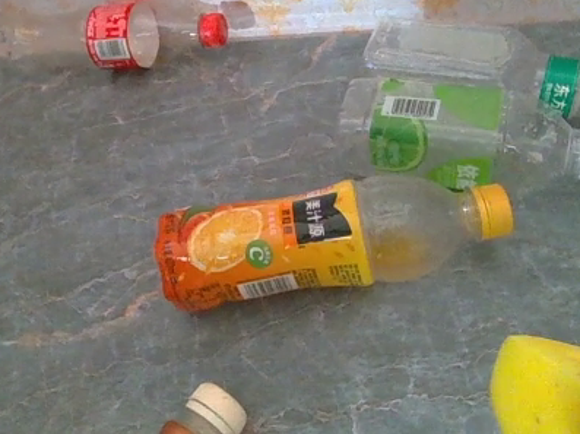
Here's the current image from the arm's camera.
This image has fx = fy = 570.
Packing a shelf left to right in the order shown in the photo, does the white cap at (211, 402) go in after or before the orange juice bottle at (386, 227)?
before
If the white cap at (211, 402) tows the orange juice bottle at (386, 227) behind it, which way is the pair heading in the image, left or right?
left
If you crop this photo from the top edge downward, is the white cap at (211, 402) the last of the two to be cut away, compared with the orange juice bottle at (386, 227)?
yes
